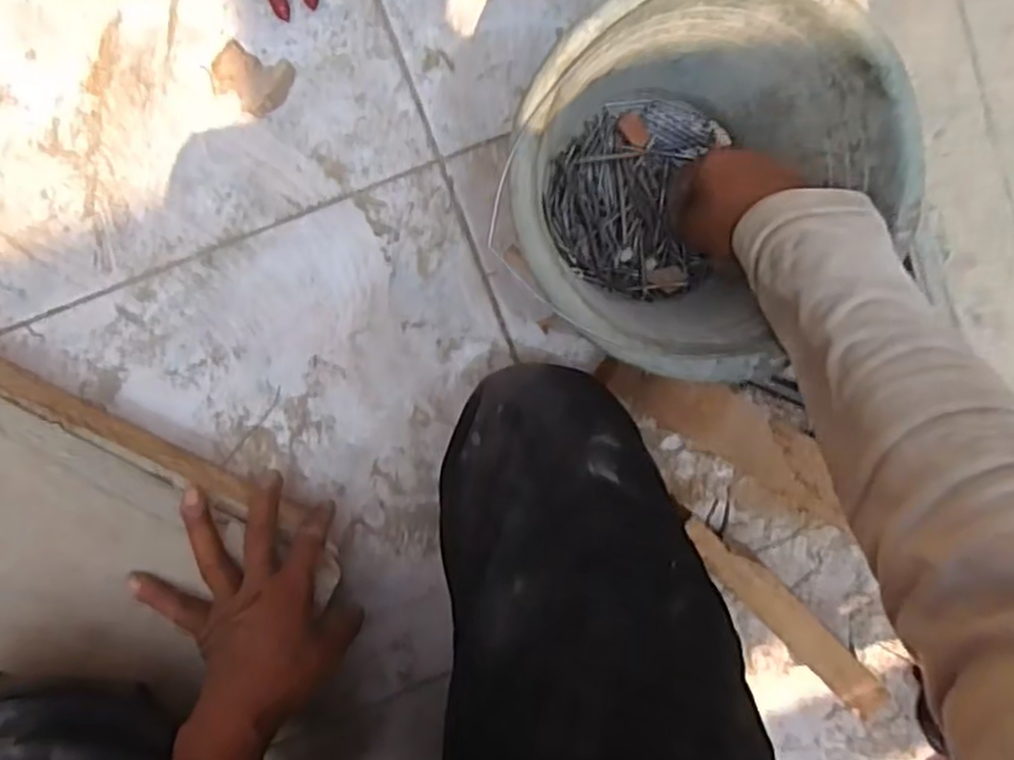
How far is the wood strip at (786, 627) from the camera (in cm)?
59.6
